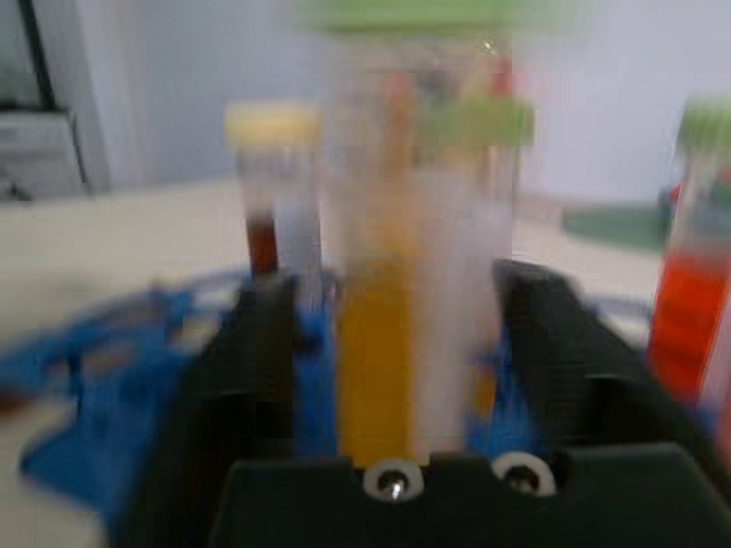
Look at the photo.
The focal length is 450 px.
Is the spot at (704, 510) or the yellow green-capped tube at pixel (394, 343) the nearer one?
That's the spot at (704, 510).
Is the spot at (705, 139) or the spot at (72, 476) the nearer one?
That's the spot at (705, 139).
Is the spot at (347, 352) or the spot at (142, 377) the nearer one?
That's the spot at (347, 352).
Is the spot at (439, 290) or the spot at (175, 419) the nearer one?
That's the spot at (175, 419).
